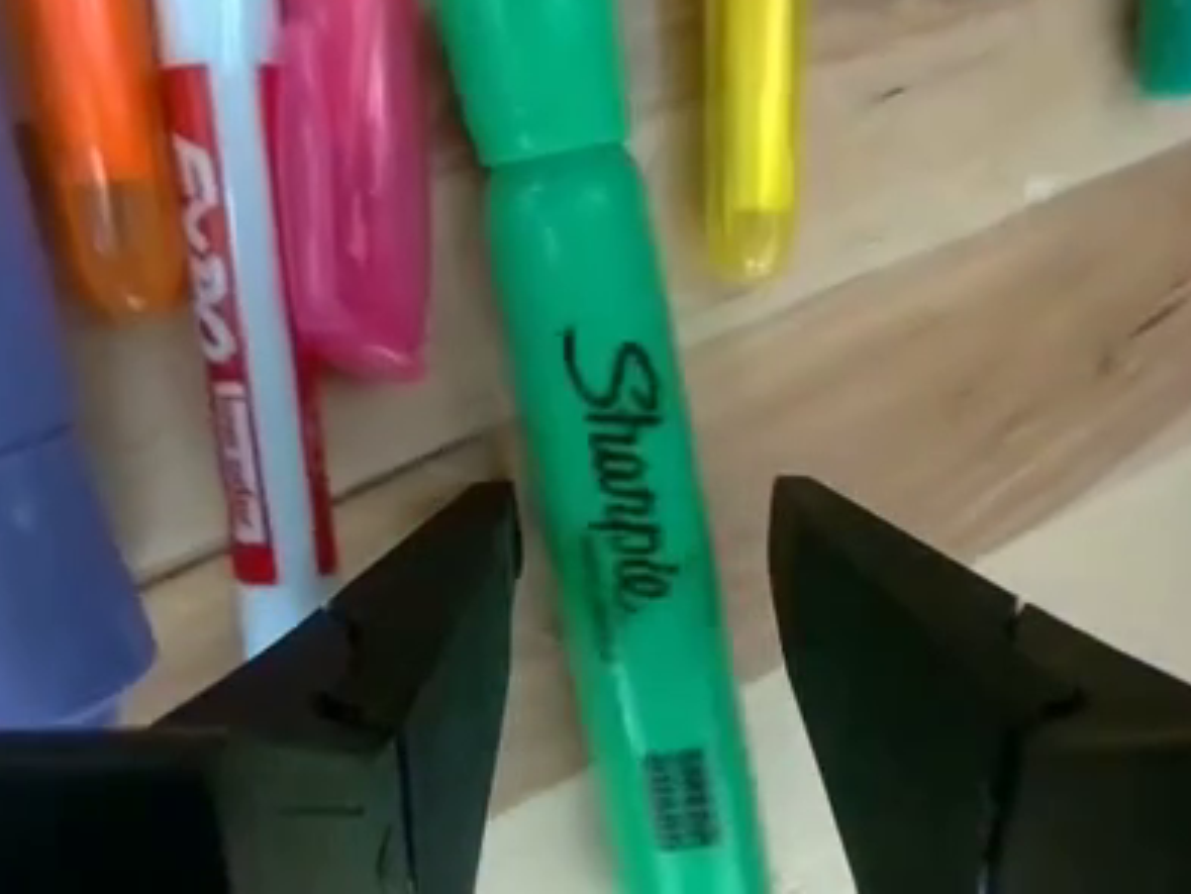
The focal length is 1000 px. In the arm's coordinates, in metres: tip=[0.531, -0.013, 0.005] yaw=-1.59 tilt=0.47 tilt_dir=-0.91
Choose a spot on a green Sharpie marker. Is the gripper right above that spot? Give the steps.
Green Sharpie marker: at (586, 437)
Spot straight below the gripper: (654, 521)
Error right in the image ≈ -0.012 m
Error up in the image ≈ 0.011 m
Image right, in the arm's axes = (cos(yaw), sin(yaw)) = (cos(-1.59), sin(-1.59)) = (-0.019, -1.000)
Image up, in the arm's axes = (-sin(yaw), cos(yaw)) = (1.000, -0.019)
Move = error right × image right + error up × image up = -0.012 × (-0.019, -1.000) + 0.011 × (1.000, -0.019) = (0.011, 0.012) m
New position = tip + move = (0.531, -0.013) + (0.011, 0.012) = (0.542, -0.001) m
Length of the move = √(0.011² + 0.012²) = 0.016 m
Lined up (within 0.02 m)? 0.016 < 0.02, so yes
